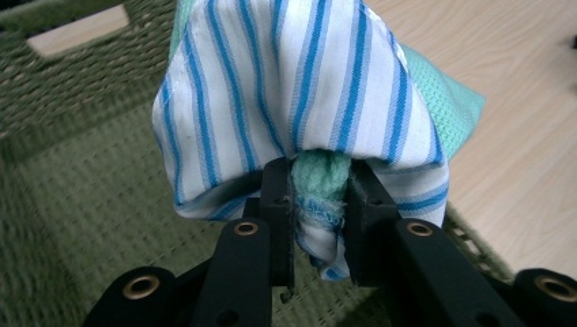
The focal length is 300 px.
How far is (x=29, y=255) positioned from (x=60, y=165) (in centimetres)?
9.9

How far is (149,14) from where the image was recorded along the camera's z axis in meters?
0.285

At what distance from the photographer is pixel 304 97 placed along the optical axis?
0.084 metres

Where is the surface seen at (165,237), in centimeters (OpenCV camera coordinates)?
(-11.6, 7.0, 27.8)

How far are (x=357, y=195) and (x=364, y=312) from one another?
230 mm

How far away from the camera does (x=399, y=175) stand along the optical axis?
0.311 ft

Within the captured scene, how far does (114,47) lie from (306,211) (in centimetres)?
29.7

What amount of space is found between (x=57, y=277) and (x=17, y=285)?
0.046m

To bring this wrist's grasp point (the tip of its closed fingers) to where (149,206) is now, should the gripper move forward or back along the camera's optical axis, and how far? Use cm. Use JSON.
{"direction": "forward", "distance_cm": 17.4}

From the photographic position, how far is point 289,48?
82 millimetres

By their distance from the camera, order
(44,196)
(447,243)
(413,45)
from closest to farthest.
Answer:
(447,243) < (44,196) < (413,45)

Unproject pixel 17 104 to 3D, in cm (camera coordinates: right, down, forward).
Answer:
(-25.9, -5.7, 28.0)

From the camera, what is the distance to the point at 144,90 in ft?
1.098

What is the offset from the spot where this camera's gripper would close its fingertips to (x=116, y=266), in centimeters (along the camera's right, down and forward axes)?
(-16.5, 8.5, 15.1)

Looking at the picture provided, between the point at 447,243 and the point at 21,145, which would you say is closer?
the point at 447,243

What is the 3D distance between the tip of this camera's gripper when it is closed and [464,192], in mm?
286

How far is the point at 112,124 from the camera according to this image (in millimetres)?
316

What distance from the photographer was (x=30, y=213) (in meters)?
0.268

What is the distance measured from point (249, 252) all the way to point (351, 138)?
4.2cm

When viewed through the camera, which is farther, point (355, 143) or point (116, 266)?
point (116, 266)

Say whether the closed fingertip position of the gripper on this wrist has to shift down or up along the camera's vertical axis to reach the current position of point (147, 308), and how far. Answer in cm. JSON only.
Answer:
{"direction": "down", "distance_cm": 1.8}

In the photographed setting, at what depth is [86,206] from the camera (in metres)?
0.282

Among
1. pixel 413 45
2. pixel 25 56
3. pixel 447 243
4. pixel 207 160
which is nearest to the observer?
pixel 447 243

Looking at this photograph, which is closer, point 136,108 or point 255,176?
point 255,176

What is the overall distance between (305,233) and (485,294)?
5.2cm

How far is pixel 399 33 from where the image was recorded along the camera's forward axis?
1.362 ft

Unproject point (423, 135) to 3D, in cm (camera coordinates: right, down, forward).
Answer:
(3.9, -0.8, 8.4)
